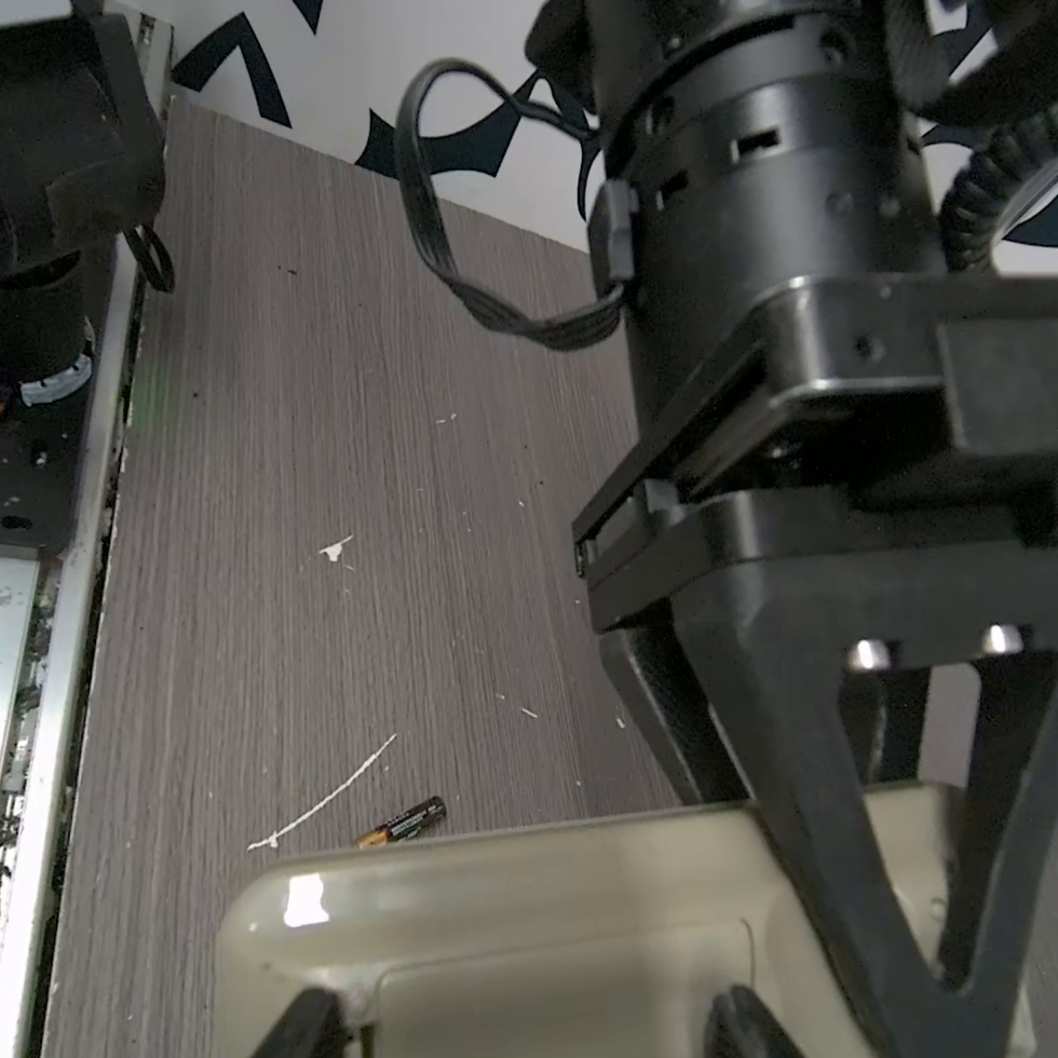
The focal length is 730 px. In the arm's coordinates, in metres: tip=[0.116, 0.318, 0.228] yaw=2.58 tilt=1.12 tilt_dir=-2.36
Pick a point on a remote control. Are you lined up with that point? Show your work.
Remote control: pixel (550, 908)
Where the gripper would land, going straight down: (508, 1027)
Error right in the image: about 0.004 m
Error up in the image: about 0.014 m
Image right, in the arm's axes = (cos(yaw), sin(yaw)) = (cos(2.58), sin(2.58)) = (-0.846, 0.533)
Image up, in the arm's axes = (-sin(yaw), cos(yaw)) = (-0.533, -0.846)
Move = error right * image right + error up * image up = 0.004 * (-0.846, 0.533) + 0.014 * (-0.533, -0.846) = (-0.011, -0.010) m
Target = tip + move = (0.116, 0.318) + (-0.011, -0.010) = (0.105, 0.308) m
Length of the move = sqrt((-0.011)^2 + (-0.010)^2) = 0.015 m
Lined up (within 0.02 m)? 0.015 < 0.02, so yes
